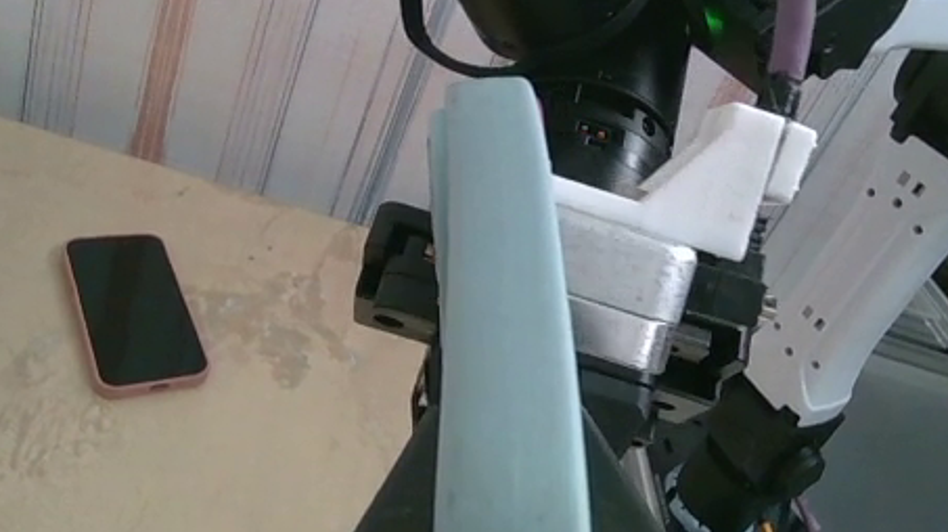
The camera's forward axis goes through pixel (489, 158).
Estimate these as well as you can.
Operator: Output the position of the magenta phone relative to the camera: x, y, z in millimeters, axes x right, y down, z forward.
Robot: (-237, 125, 556)
